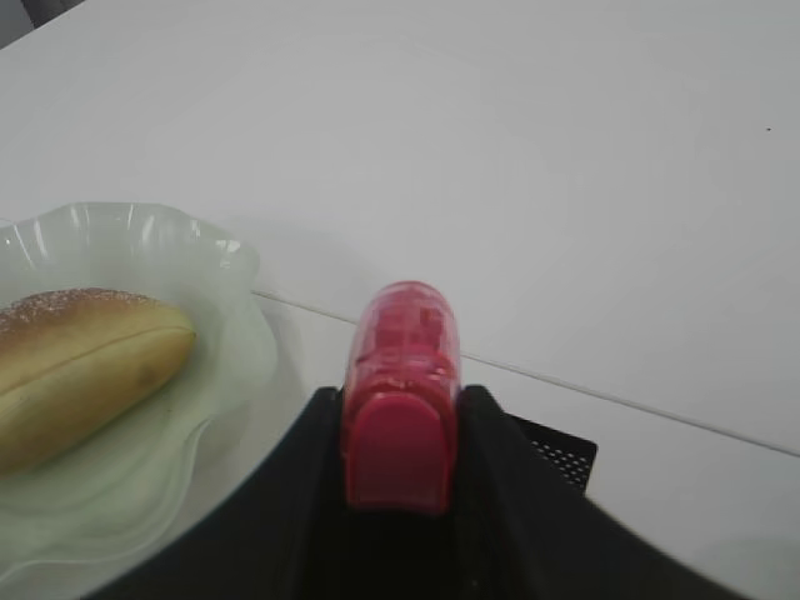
- L/R of the plate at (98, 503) w.r.t. gripper: Left
- Aim at the plate image vertical direction: Down
- remaining stroke from the gripper tips to the plate: 11cm
